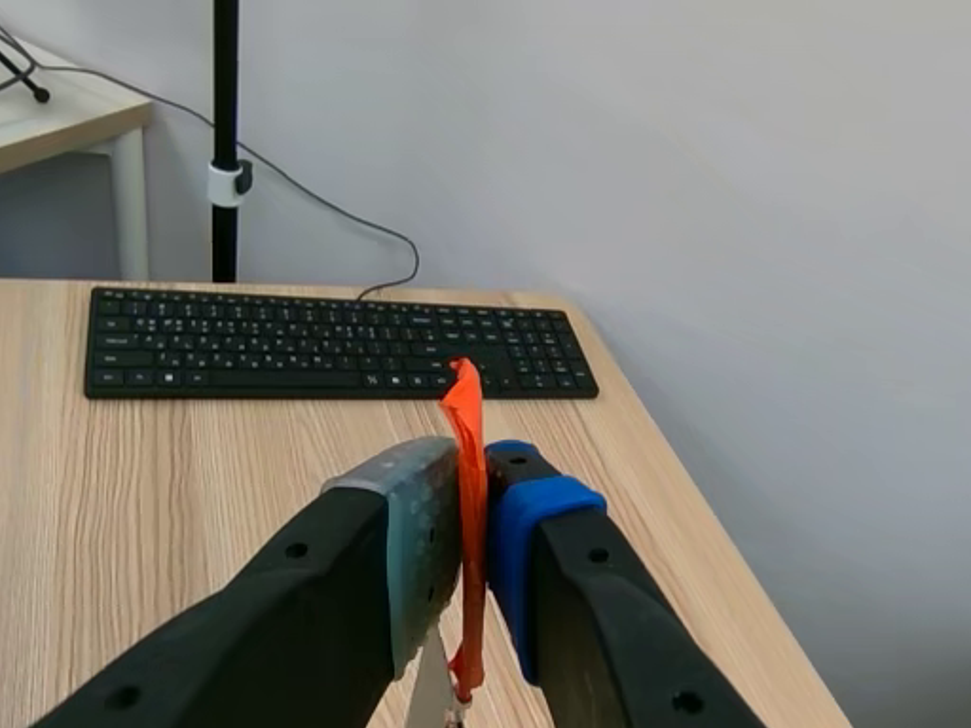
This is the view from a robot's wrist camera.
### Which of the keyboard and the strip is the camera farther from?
The keyboard

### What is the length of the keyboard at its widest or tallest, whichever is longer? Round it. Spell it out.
Forty-one centimetres

